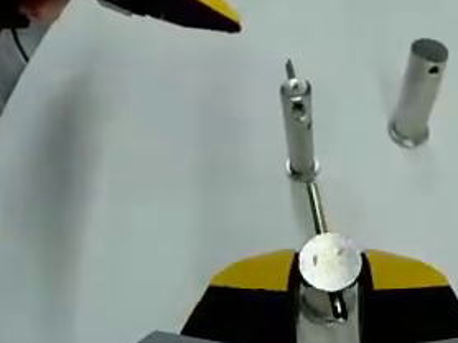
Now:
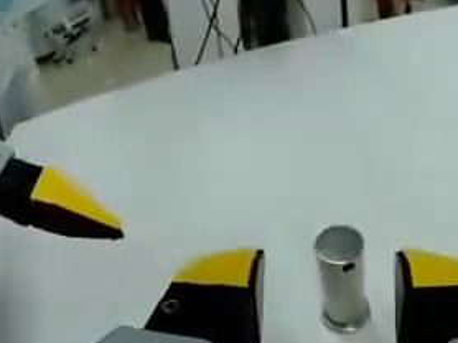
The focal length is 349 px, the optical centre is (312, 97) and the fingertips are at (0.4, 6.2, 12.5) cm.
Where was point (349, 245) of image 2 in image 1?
[436, 53]
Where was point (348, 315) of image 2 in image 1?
[411, 131]
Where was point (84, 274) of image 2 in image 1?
[172, 77]
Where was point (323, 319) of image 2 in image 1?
[390, 129]
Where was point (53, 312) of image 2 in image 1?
[127, 112]
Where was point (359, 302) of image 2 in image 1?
[423, 124]
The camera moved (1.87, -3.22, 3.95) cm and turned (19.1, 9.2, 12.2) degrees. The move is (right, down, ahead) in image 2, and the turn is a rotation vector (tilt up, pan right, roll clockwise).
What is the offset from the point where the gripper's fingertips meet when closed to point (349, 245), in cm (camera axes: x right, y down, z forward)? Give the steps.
In image 1: (436, 53)
Lens distortion: too large to triangulate
Depth ≈ 12.5 cm
Right of the camera ≈ 1.4 cm
Down from the camera ≈ 5.7 cm
Offset = (right, down, depth) - fingertips = (1.4, 5.7, 12.5) - (0.4, 6.2, 12.5) = (1.0, -0.5, 0.0) cm
If I closed now, would that point be between the fingertips? yes
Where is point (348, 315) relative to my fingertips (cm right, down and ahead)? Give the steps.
In image 1: (411, 131)
Lens distortion: too large to triangulate
Depth ≈ 14.2 cm
Right of the camera ≈ 1.7 cm
Down from the camera ≈ 10.4 cm
Offset = (right, down, depth) - fingertips = (1.7, 10.4, 14.2) - (0.4, 6.2, 12.5) = (1.3, 4.2, 1.7) cm
If I closed now, would that point be between the fingertips? no
